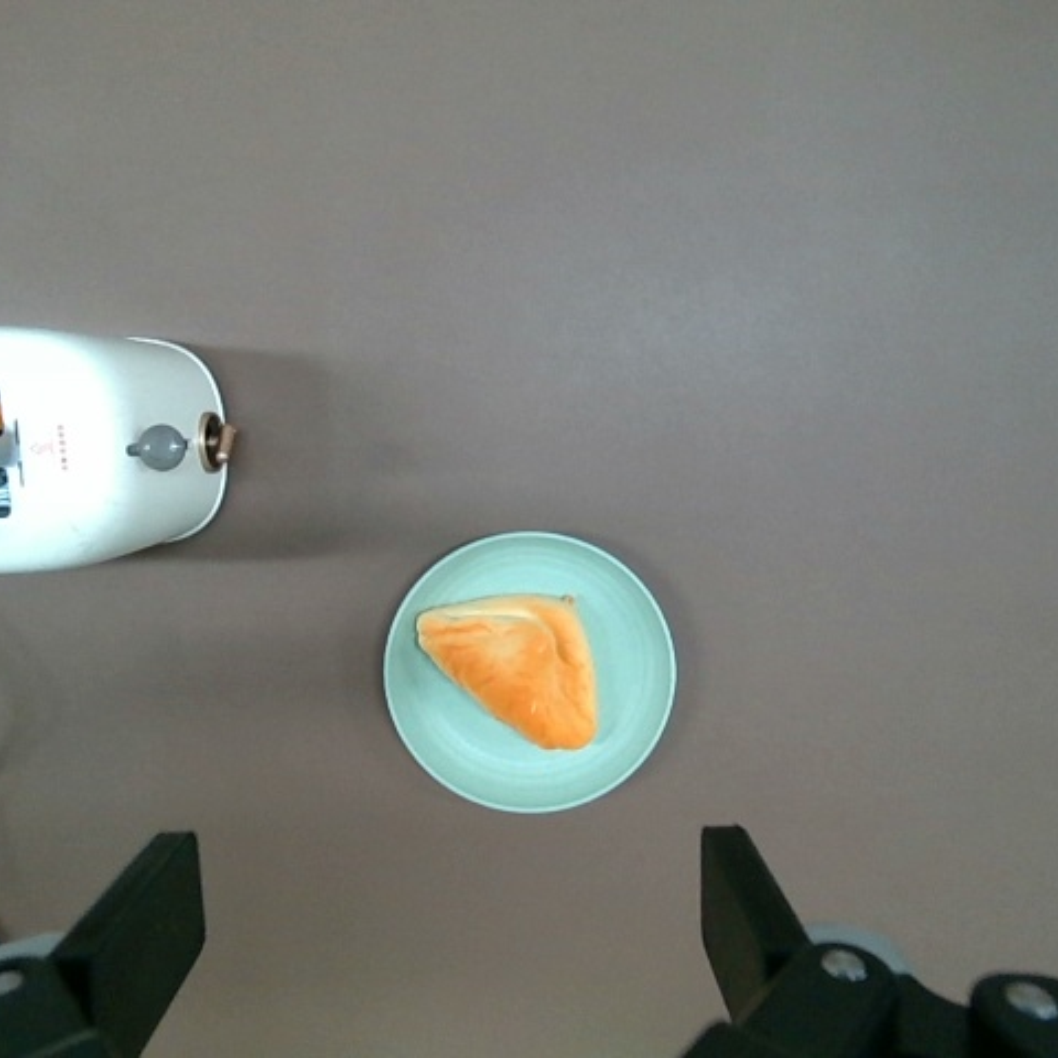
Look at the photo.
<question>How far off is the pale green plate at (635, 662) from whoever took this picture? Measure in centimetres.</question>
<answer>59.0 centimetres</answer>
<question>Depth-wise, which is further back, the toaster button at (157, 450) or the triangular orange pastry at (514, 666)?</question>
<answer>the triangular orange pastry</answer>
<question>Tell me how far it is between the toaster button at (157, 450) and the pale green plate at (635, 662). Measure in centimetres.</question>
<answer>33.6 centimetres</answer>
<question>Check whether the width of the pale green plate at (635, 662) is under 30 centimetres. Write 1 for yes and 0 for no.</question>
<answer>1</answer>
